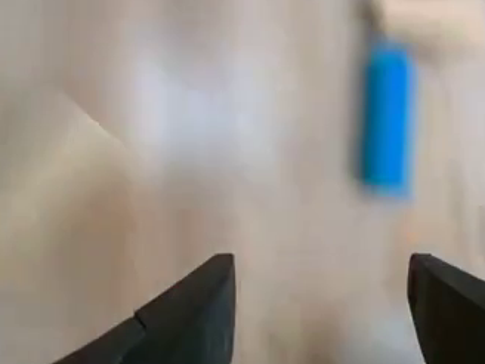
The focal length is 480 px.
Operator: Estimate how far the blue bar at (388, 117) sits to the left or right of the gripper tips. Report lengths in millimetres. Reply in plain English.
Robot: The lateral shift required before the jaws line up with the blue bar at (388, 117) is 44 mm to the right.
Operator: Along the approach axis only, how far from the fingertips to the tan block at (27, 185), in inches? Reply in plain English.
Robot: Only counting the approach direction, the tan block at (27, 185) is forward of the fingertip plane by 3.5 in.
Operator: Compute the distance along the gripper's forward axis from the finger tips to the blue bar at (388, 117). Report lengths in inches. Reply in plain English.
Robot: To be level with the blue bar at (388, 117), the gripper must still advance 6.1 in.
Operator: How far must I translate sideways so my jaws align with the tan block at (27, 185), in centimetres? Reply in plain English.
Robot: Centering the tool tip on the tan block at (27, 185) calls for a sideways translation of 11.6 cm to the left.
